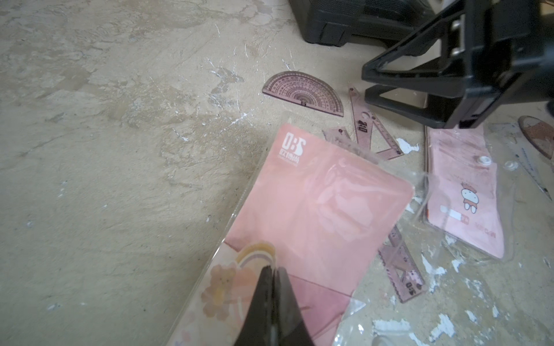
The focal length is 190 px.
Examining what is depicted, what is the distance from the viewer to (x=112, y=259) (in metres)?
0.12

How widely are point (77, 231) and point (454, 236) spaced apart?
1.019 feet

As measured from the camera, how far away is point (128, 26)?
0.23 m

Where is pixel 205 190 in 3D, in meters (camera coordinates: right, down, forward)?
(-0.056, 0.016, 0.158)

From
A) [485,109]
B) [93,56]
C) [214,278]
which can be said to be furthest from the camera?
[93,56]

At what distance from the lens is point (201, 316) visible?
0.345 ft

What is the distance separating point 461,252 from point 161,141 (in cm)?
29.0

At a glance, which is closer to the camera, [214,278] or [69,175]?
[214,278]

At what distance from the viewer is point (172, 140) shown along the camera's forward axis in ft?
0.56

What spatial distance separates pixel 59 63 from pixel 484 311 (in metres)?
0.43

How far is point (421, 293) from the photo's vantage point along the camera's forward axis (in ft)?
0.51

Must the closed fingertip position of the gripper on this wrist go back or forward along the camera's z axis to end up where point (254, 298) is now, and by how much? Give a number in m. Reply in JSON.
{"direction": "back", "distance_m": 0.022}

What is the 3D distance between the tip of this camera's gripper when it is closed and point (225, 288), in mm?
31

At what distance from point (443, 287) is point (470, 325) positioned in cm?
2.8

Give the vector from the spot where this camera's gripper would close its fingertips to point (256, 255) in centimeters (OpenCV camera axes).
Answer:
(-1.0, -0.5, 1.4)

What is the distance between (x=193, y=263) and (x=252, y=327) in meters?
0.09

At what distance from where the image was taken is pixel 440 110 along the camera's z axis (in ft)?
0.64

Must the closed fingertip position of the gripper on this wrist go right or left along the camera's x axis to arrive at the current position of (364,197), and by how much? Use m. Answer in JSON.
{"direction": "right", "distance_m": 0.047}

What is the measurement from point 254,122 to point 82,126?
0.14m

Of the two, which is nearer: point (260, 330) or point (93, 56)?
point (260, 330)

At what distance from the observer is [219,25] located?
26.5cm

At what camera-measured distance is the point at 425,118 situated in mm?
199

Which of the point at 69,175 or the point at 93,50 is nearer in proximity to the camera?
the point at 69,175

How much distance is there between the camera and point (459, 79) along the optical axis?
14.1 cm

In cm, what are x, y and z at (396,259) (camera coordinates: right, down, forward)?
(10.4, 7.1, 16.5)

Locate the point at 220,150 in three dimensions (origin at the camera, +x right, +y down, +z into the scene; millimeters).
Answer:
(-50, -17, 177)

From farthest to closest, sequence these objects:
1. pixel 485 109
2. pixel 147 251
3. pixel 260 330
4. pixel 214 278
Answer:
1. pixel 485 109
2. pixel 147 251
3. pixel 214 278
4. pixel 260 330
